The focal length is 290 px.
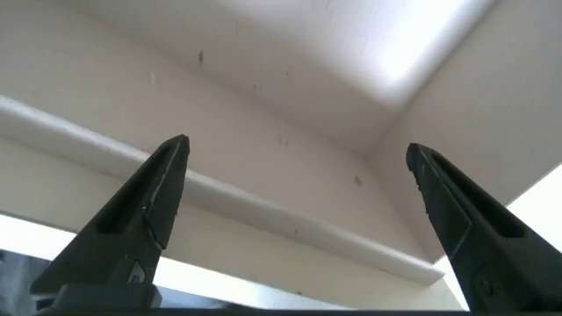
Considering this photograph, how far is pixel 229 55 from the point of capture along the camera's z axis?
23.8 centimetres

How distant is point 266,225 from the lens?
0.504 ft

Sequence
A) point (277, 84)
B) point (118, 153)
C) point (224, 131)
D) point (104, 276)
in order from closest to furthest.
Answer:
point (104, 276), point (118, 153), point (224, 131), point (277, 84)

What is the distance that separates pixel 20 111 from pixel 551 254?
7.03 inches

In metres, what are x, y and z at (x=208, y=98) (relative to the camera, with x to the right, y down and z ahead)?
(-0.051, -0.042, 0.208)

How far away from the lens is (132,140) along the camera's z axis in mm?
129

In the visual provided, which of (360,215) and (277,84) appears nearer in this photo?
(360,215)

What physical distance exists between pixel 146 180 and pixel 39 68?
9.6cm

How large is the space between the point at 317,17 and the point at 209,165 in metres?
0.158

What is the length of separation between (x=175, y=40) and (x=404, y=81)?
20.1cm

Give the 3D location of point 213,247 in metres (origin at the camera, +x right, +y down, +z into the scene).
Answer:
(-0.030, 0.041, 0.129)

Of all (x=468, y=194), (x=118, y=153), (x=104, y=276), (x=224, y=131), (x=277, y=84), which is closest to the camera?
(x=104, y=276)

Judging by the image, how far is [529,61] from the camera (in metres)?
0.187

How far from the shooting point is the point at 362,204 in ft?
0.672

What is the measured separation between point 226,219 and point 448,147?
172 mm

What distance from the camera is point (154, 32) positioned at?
8.77 inches

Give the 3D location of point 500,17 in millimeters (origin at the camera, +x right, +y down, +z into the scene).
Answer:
(169, -105, 217)

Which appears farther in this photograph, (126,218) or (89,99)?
(89,99)

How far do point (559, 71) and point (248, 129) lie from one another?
0.636ft

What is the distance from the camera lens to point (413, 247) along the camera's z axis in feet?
0.642

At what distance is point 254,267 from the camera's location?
5.19 inches

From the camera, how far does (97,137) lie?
12.1 cm

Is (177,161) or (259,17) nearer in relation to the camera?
(177,161)
